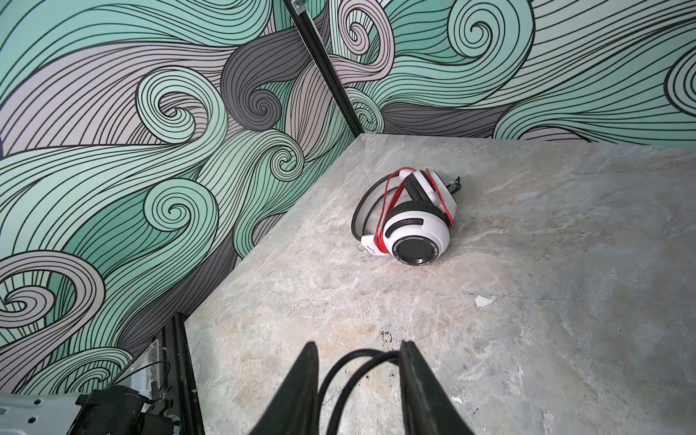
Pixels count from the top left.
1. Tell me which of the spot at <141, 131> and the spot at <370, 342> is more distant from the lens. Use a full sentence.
Of the two, the spot at <141, 131> and the spot at <370, 342>, the farther is the spot at <141, 131>.
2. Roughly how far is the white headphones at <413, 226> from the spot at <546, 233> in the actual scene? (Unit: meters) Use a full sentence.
A string stretched from the white headphones at <413, 226> to the spot at <546, 233> would measure 0.183 m.
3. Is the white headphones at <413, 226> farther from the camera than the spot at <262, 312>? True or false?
False
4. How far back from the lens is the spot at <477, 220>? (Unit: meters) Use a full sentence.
Along the camera's viewing axis, the spot at <477, 220> is 0.404 m out.
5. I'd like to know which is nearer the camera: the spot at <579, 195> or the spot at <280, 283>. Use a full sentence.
Of the spot at <579, 195> and the spot at <280, 283>, the one in front from the camera's view is the spot at <579, 195>.
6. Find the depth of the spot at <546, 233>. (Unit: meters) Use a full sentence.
The spot at <546, 233> has a depth from the camera of 0.339 m.
